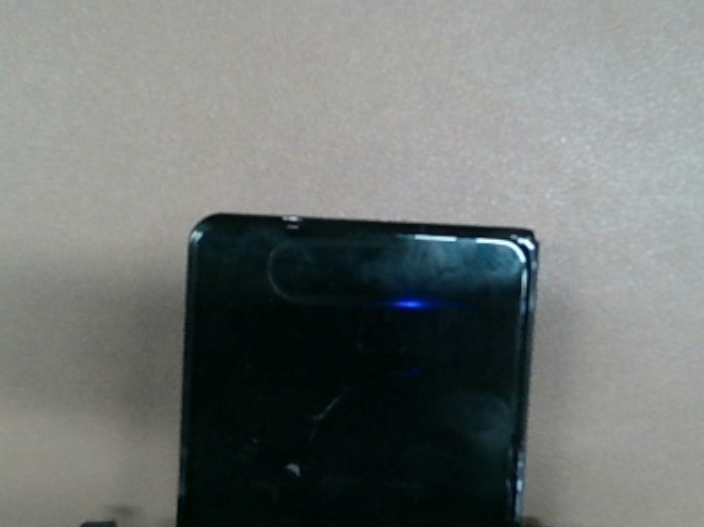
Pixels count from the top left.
How far off is the spot at (268, 424) from whoever took this picture?
a) 13.5 centimeters
b) 19.4 centimeters
Answer: a)
does the camera sit more than 8 centimeters from the spot at (96, 495)
a) Yes
b) No
Answer: a)
What depth would a depth sensor at the camera report for the spot at (671, 80)?
a) 14.3 centimeters
b) 24.8 centimeters
c) 8.2 centimeters
Answer: a)
Tell me how far into the scene the spot at (437, 133) sits, measured from the camera.
a) 14.8 centimeters
b) 30.6 centimeters
c) 63.3 centimeters
Answer: a)
Is the spot at (41, 506) or the spot at (493, 339) the nearer one?
a) the spot at (41, 506)
b) the spot at (493, 339)
Answer: b)
I'd like the distance from the camera to the spot at (273, 320).
a) 48.8 centimeters
b) 25.7 centimeters
c) 13.5 centimeters
Answer: c)
Now find how far the spot at (493, 339) is from the spot at (96, 495).
a) 5.6 centimeters
b) 9.9 centimeters
c) 1.7 centimeters
d) 3.1 centimeters
Answer: b)
